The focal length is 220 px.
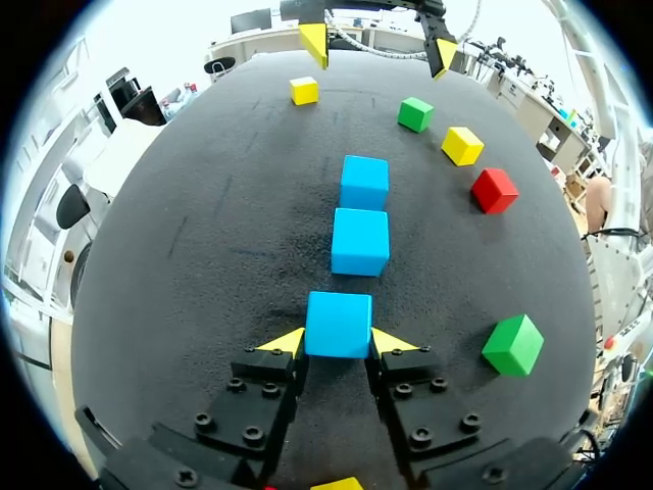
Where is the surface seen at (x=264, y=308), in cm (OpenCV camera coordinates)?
(-4.5, 3.7, 12.7)

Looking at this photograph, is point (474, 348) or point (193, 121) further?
point (193, 121)

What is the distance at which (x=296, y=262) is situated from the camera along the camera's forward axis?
0.141 m

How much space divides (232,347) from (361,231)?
108 mm

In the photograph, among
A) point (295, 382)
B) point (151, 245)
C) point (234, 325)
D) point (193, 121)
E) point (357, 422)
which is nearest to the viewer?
point (295, 382)

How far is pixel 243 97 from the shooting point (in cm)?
25.8

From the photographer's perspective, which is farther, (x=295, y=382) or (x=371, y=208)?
(x=371, y=208)

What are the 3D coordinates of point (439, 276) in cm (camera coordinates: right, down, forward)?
(7.2, 1.9, 13.8)

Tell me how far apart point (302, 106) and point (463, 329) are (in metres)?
0.295

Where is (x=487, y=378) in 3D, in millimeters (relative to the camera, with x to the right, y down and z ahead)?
(107, 92, 104)

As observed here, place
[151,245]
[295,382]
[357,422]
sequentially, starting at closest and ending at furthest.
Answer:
[295,382] < [357,422] < [151,245]

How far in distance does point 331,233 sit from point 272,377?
104mm

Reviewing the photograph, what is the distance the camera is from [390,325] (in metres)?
0.124

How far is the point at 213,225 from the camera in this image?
15.2 cm

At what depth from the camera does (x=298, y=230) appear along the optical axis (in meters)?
0.151

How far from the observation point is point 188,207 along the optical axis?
0.525 feet

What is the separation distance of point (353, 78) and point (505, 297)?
1.277 feet

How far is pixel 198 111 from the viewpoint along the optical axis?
0.249m

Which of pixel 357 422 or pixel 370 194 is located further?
pixel 370 194

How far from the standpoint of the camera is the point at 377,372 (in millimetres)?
77

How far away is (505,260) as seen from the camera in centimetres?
14.3

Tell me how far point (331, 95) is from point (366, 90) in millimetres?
61

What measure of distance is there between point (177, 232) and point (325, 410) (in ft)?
0.586
